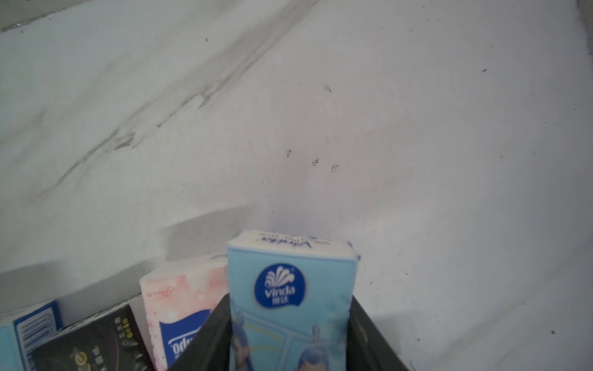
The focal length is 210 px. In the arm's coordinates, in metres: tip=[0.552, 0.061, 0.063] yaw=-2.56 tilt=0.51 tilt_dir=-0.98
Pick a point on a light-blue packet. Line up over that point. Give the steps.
Light-blue packet: pixel (288, 289)
Spot straight below the gripper: (290, 304)
Offset right in the picture ~ 0.000 m
Offset up in the picture ~ 0.016 m
Picture right, in the arm's axes = (cos(yaw), sin(yaw)) = (cos(-2.56), sin(-2.56)) = (-0.836, -0.549)
Picture up, in the arm's axes = (-sin(yaw), cos(yaw)) = (0.549, -0.836)
Move = offset right * picture right + offset up * picture up = 0.000 * (-0.836, -0.549) + 0.016 * (0.549, -0.836) = (0.009, -0.013) m
New position = tip + move = (0.552, 0.061) + (0.009, -0.013) = (0.561, 0.048) m
Distance to move = sqrt(0.009**2 + (-0.013)**2) = 0.016 m
Lined up before the move (within 0.02 m)? 0.016 < 0.02, so yes
